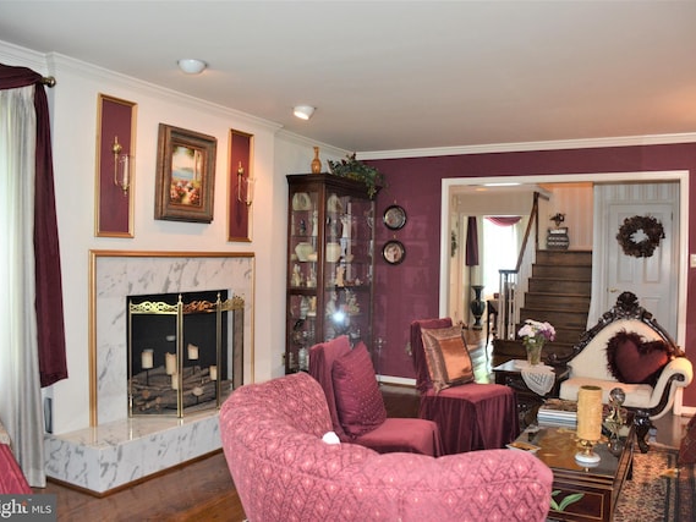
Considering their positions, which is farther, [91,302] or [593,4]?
[91,302]

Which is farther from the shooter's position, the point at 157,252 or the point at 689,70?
the point at 157,252

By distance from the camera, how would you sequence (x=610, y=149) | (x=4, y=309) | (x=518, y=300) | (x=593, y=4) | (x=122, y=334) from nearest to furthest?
(x=593, y=4), (x=4, y=309), (x=122, y=334), (x=610, y=149), (x=518, y=300)

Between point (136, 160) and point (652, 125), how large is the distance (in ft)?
14.0

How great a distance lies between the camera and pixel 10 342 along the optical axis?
3.50 metres

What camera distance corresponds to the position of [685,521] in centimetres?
321

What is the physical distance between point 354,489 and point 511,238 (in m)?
12.0

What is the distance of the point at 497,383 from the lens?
186 inches

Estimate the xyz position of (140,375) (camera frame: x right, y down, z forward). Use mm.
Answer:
(-1473, 815, 4320)

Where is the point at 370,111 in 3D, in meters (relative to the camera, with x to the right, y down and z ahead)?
(0.18, -1.23, 4.96)

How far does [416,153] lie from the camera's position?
675cm

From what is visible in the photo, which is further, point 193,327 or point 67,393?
point 193,327

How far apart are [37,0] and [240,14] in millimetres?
940

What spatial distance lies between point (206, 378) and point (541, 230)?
682 cm

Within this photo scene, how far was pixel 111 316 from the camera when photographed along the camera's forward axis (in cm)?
408

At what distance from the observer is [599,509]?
2.73m

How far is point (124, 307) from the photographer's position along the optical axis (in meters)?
4.17

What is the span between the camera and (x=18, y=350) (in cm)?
350

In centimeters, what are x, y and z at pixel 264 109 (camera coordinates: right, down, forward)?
(-68, -124, 496)

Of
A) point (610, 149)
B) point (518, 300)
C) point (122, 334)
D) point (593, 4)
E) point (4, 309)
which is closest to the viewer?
point (593, 4)

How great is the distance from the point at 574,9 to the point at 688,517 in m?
2.75

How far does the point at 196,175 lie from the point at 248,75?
1.01 meters

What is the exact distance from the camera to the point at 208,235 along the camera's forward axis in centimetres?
485
